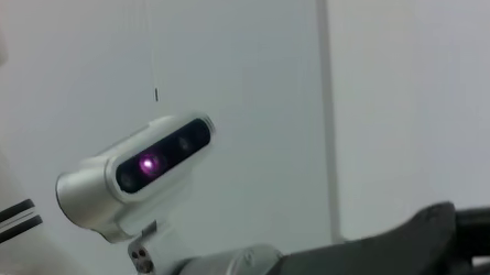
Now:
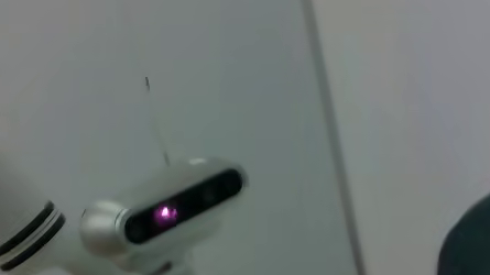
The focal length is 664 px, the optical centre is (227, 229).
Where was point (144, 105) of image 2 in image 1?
[144, 117]
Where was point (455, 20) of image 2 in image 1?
[465, 80]
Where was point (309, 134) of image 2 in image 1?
[303, 172]
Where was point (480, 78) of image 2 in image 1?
[482, 140]
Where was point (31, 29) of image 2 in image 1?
[43, 24]
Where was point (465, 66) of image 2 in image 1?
[468, 126]
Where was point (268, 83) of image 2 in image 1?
[269, 115]
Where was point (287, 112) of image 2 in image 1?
[284, 147]
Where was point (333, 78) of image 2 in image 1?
[333, 121]
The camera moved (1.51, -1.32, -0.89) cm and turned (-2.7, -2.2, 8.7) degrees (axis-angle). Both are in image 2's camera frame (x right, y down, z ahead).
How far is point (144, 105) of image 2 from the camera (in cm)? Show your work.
Match in image 1: (144, 117)
Lens distortion: small
Without the rotation = (144, 117) rotated by (2.7, 2.2, -8.7) degrees = (151, 97)
Parallax in y = 97 - 105 = -8 px, too small to triangulate
Depth by eye: about 134.8 cm
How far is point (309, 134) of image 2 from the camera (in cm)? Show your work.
Match in image 1: (303, 172)
Lens distortion: small
Without the rotation = (303, 172) rotated by (2.7, 2.2, -8.7) degrees = (317, 127)
Parallax in x = 317 - 309 = 8 px, too small to triangulate
Depth by eye: about 136.6 cm
